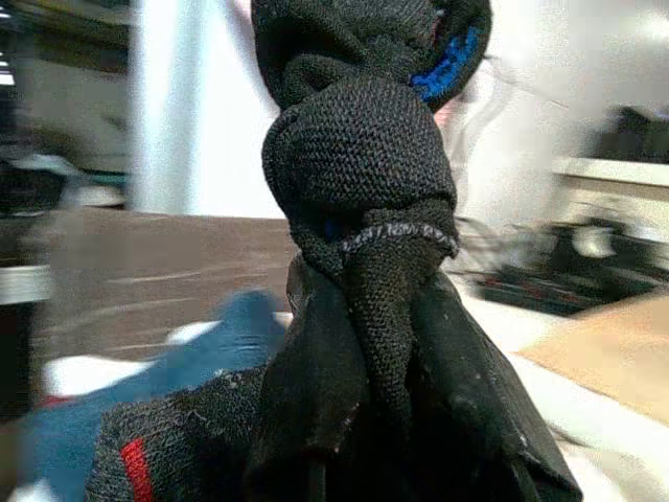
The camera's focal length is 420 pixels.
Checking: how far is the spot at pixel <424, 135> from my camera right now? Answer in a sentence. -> In this image, the depth of the spot at pixel <424, 135> is roughly 7.5 cm.
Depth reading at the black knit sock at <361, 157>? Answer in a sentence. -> From the viewpoint of this photo, the black knit sock at <361, 157> is 7.0 cm away.
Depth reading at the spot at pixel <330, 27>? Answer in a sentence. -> The spot at pixel <330, 27> lies at roughly 9.1 cm from the camera.
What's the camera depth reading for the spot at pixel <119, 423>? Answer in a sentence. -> The spot at pixel <119, 423> lies at roughly 9.0 cm from the camera.
